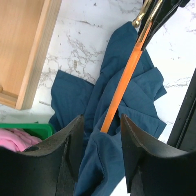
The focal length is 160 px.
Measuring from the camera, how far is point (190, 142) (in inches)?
15.84

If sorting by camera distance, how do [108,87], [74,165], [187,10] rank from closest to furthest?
1. [74,165]
2. [108,87]
3. [187,10]

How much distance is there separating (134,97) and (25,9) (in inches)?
15.18

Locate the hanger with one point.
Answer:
(125, 81)

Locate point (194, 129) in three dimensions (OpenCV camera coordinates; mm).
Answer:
(249, 80, 400)

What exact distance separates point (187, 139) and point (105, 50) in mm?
317

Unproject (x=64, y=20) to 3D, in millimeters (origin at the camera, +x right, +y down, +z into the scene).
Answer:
(-91, -213, 439)

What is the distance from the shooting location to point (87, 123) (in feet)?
1.362

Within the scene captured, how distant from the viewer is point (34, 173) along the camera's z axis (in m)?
0.053

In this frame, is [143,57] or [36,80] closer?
[143,57]

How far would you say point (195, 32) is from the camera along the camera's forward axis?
1.288 feet

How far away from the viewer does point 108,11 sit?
0.421m

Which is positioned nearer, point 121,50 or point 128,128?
point 128,128

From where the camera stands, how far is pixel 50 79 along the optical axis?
0.452 m

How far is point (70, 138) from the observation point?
93mm

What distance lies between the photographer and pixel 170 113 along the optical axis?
1.343 ft

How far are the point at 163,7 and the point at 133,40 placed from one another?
0.210 meters

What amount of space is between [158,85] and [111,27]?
0.195 meters
